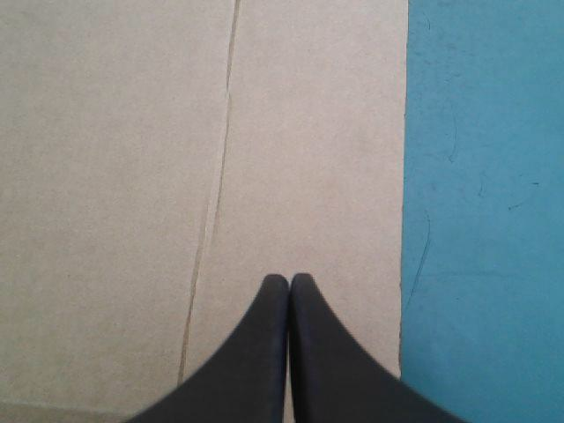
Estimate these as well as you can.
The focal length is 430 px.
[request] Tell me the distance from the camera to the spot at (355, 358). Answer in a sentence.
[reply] Seen from the camera, the spot at (355, 358) lies at a depth of 7.8cm.
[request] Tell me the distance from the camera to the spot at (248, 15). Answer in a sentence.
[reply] The z-distance from the camera to the spot at (248, 15) is 26.1cm.
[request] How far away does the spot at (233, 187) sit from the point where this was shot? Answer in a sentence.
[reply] From where the picture was taken, the spot at (233, 187) is about 23.0cm away.
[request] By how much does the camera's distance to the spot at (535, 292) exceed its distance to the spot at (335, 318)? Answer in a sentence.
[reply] The spot at (535, 292) sits deeper in the scene than the spot at (335, 318), by 11.3cm.
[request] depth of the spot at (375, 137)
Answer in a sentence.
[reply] The scene depth at the spot at (375, 137) is 23.2cm.
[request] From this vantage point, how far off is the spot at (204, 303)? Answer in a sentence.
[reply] The spot at (204, 303) sits 21.3cm from the camera.
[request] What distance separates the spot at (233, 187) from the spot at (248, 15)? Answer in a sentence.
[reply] The vector from the spot at (233, 187) to the spot at (248, 15) has a length of 10.8cm.
